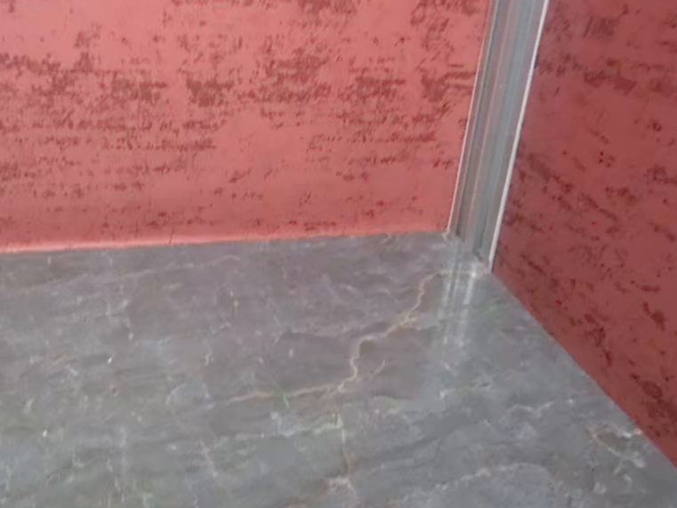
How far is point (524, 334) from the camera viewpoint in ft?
1.396

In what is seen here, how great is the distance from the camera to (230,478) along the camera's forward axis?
0.291 metres

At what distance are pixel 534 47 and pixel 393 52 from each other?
4.38 inches

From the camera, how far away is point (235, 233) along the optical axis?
1.741ft

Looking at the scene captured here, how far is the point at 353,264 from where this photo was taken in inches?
19.13

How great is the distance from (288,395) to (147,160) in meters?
0.235

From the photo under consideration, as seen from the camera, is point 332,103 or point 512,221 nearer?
point 332,103

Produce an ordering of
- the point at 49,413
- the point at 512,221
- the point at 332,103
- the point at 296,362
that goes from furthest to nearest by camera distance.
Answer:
the point at 512,221
the point at 332,103
the point at 296,362
the point at 49,413

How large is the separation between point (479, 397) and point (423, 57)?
0.276 meters

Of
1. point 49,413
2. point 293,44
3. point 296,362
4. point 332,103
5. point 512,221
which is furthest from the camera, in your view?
point 512,221

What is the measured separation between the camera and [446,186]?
57.7 cm

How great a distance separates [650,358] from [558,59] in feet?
0.707

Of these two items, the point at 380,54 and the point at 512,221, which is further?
the point at 512,221

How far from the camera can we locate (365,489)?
0.295 meters

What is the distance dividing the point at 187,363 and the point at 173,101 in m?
0.207

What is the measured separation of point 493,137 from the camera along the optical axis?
1.769 ft

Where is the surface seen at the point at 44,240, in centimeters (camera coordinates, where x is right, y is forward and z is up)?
(-25.1, 48.2, 1.1)

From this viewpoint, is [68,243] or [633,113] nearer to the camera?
[633,113]

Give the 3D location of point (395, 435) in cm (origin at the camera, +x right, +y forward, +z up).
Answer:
(2.8, 32.9, -9.1)

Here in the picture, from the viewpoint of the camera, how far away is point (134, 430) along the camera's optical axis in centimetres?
30.8

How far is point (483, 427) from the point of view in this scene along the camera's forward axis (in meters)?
0.343

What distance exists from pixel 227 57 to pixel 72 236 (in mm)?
192

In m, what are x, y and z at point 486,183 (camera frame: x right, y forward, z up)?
(0.128, 0.558, 0.059)
